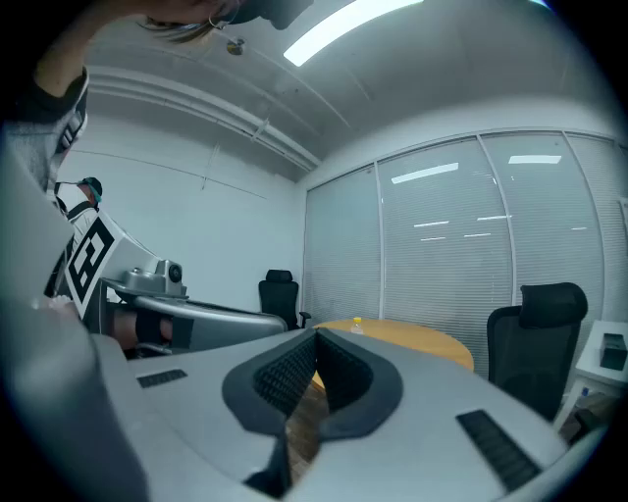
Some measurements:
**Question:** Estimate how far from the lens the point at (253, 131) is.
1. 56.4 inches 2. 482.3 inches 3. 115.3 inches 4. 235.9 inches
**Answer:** 1.

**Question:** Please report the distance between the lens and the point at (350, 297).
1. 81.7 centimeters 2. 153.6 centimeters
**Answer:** 2.

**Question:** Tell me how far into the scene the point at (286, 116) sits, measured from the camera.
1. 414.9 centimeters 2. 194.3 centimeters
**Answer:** 2.

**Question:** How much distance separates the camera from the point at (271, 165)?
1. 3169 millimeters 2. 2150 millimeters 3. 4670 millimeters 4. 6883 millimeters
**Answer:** 2.

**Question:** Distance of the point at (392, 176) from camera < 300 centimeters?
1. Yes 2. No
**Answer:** 1.

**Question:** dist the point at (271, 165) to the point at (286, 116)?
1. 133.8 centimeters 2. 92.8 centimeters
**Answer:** 2.

